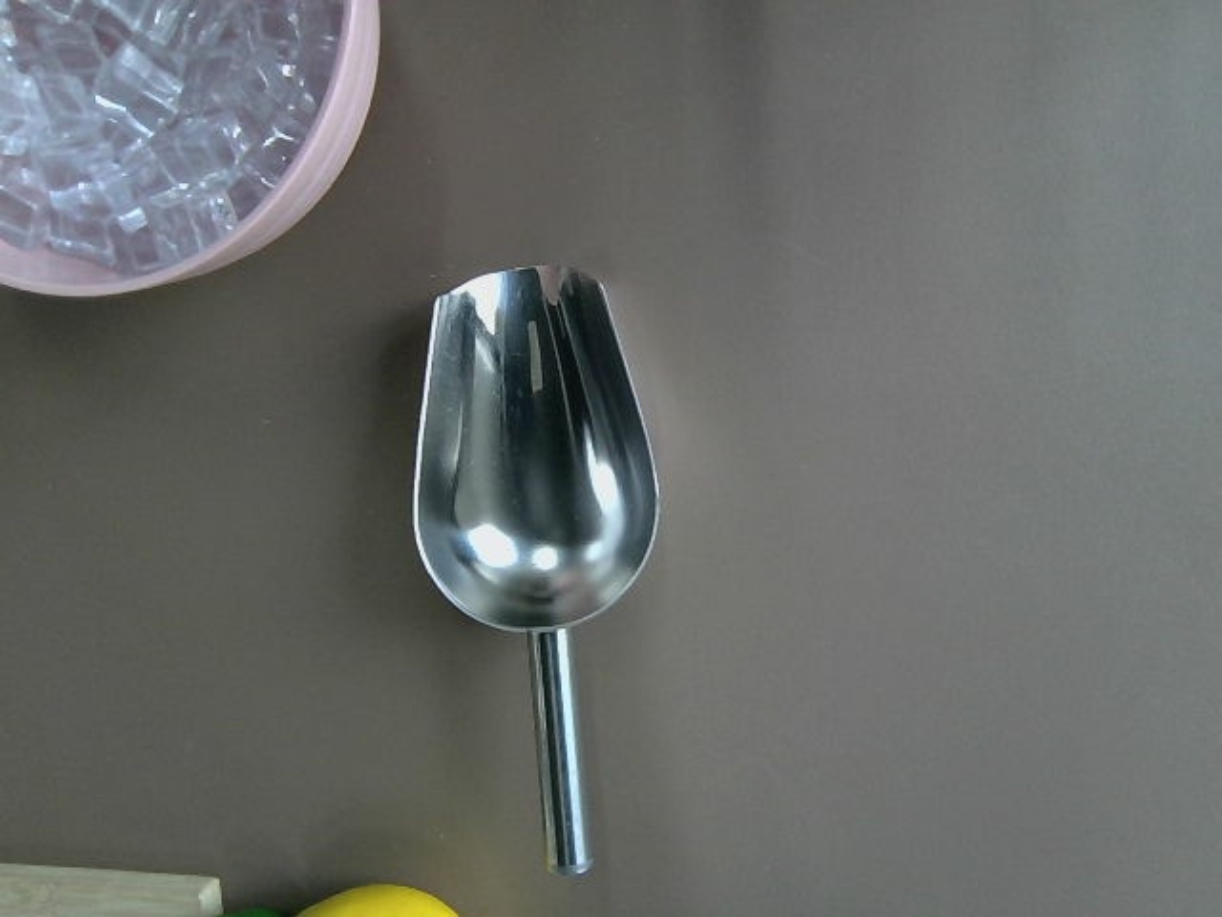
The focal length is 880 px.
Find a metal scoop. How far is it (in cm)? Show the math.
Location: (537, 486)
Endpoints: (428, 570), (638, 570)
Apparent size = 638 - 428 = 210 px
True size ≈ 8.3 cm
Distance = focal length · true size / apparent size = 880 · 8.3 / 210 = 34.8 cm
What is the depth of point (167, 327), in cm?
39.5
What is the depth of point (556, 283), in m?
0.365
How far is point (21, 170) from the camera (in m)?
0.323
